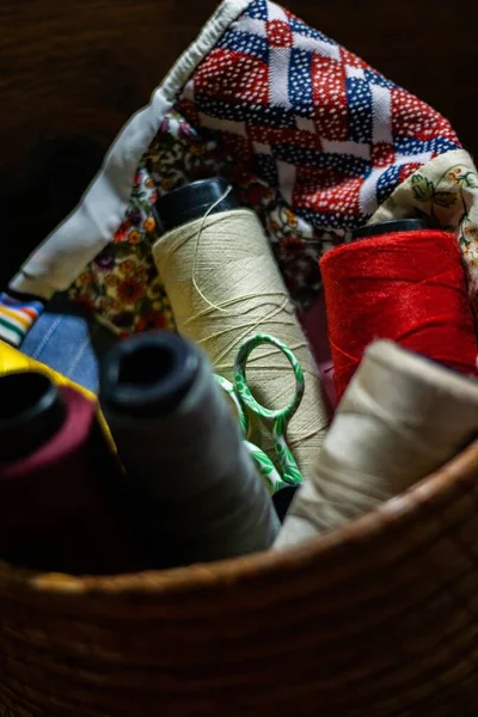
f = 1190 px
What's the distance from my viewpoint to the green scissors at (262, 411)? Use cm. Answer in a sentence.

Looking through the camera, the green scissors at (262, 411) is about 46.9 centimeters away.

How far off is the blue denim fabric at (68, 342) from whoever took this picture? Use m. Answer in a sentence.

From the lens, the blue denim fabric at (68, 342) is about 0.543 meters away.

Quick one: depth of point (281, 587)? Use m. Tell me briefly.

In camera coordinates, point (281, 587) has a depth of 0.337 meters.

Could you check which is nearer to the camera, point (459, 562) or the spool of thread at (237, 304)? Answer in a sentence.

Measured from the camera, the closer of point (459, 562) and the spool of thread at (237, 304) is point (459, 562).

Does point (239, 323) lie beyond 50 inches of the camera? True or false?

False.

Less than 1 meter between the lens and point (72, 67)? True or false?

True.

